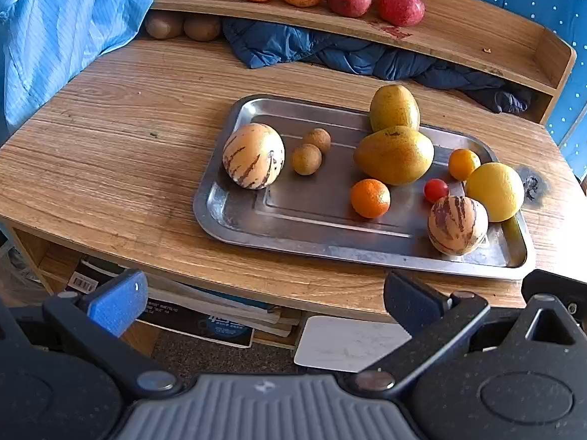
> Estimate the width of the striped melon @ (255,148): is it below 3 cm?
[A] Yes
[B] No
[B] No
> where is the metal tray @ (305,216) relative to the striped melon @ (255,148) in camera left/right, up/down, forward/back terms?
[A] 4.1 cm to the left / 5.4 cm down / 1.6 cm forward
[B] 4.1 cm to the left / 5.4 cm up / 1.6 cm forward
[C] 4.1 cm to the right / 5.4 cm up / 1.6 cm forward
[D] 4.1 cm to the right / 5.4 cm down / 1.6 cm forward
[D] 4.1 cm to the right / 5.4 cm down / 1.6 cm forward
